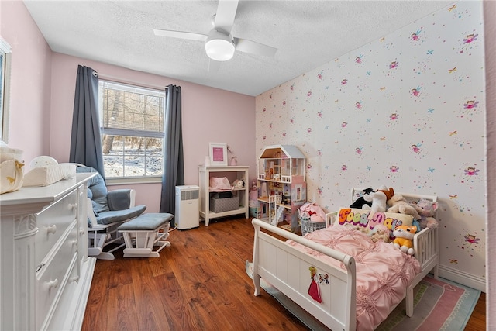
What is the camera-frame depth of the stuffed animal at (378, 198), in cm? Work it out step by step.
Edges: (363, 195), (393, 195)
Actual size parallel to the image plane ≈ 29.4 cm
Apparent size = 393 - 363 = 30 px
Focal length ≈ 200 px
Depth = focal length · actual size / apparent size = 200 · 29.4 / 30 = 196.0 cm
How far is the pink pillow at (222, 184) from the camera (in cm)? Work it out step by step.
Edges: (209, 186), (231, 186)
Actual size parallel to the image plane ≈ 39.3 cm
Apparent size = 231 - 209 = 22 px
Depth = focal length · actual size / apparent size = 200 · 39.3 / 22 = 357.3 cm
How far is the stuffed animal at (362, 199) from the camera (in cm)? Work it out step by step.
Edges: (371, 188), (354, 208)
Actual size parallel to the image plane ≈ 28.5 cm
Apparent size = √((371 - 354)² + (208 - 188)²) = 26 px
Depth = focal length · actual size / apparent size = 200 · 28.5 / 26 = 219.2 cm
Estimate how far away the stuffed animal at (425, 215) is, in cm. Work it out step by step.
Edges: (423, 198), (423, 228)
Actual size parallel to the image plane ≈ 27.0 cm
Apparent size = 228 - 198 = 30 px
Depth = focal length · actual size / apparent size = 200 · 27.0 / 30 = 180.0 cm
